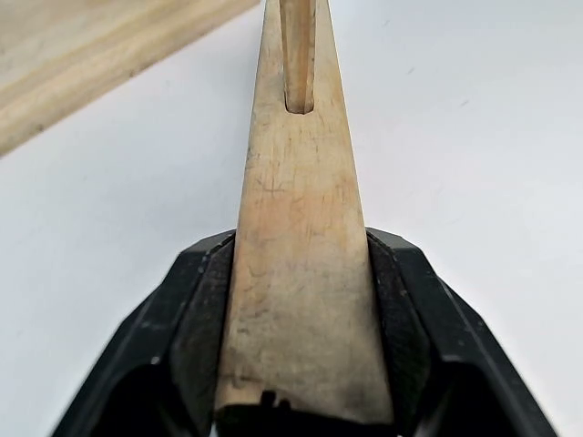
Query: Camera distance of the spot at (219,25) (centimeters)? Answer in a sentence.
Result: The range from the camera to the spot at (219,25) is 19.4 centimeters.
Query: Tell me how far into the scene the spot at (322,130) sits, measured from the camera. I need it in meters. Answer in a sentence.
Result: The distance from the camera to the spot at (322,130) is 0.107 meters.
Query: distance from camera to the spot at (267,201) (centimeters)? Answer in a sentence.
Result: The z-distance from the camera to the spot at (267,201) is 8.9 centimeters.
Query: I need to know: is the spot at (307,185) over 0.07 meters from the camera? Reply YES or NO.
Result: YES.
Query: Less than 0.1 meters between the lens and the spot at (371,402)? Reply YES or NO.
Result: YES.
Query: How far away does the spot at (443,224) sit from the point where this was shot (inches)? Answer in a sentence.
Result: From the viewpoint of this photo, the spot at (443,224) is 4.4 inches away.
